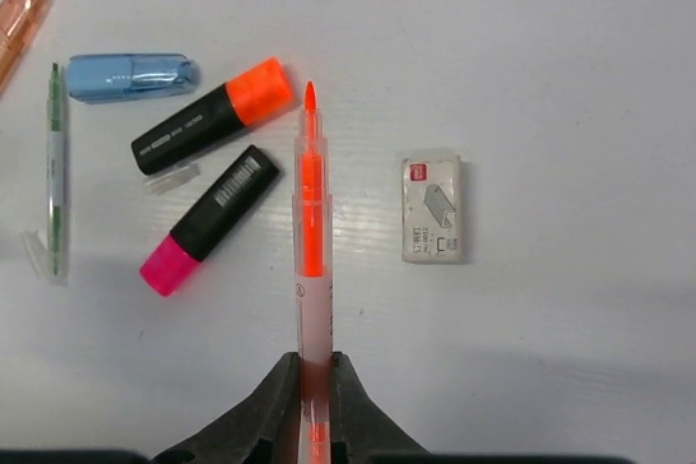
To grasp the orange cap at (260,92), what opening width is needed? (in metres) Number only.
0.034
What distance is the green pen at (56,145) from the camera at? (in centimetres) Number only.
32.6
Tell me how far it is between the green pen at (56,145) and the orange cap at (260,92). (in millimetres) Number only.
151
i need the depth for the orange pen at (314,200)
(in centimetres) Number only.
12.3
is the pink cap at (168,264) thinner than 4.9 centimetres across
Yep.
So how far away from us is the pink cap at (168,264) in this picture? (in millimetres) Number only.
297
